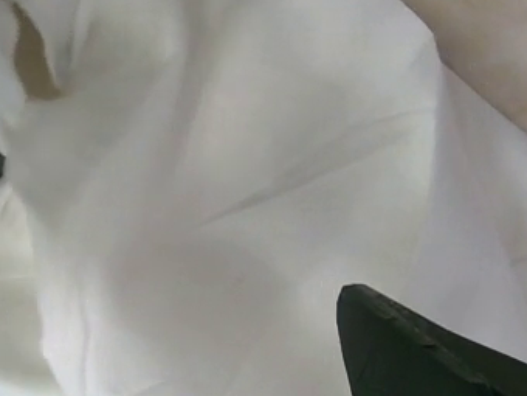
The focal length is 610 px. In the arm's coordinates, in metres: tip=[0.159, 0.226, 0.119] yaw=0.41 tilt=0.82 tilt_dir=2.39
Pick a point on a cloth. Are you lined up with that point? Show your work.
Cloth: pixel (237, 135)
Where the gripper would land if lowered straight down: (245, 241)
Error right in the picture ≈ -0.004 m
Error up in the picture ≈ 0.038 m
Picture right, in the arm's axes = (cos(yaw), sin(yaw)) = (cos(0.41), sin(0.41)) = (0.917, 0.399)
Picture up, in the arm's axes = (-sin(yaw), cos(yaw)) = (-0.399, 0.917)
Move = error right · picture right + error up · picture up = -0.004 · (0.917, 0.399) + 0.038 · (-0.399, 0.917) = (-0.019, 0.033) m
Target = tip + move = (0.159, 0.226) + (-0.019, 0.033) = (0.140, 0.259) m
Distance to move = √((-0.019)² + 0.033²) = 0.038 m
Lined up (within 0.02 m)? 0.038 ≥ 0.02, so no
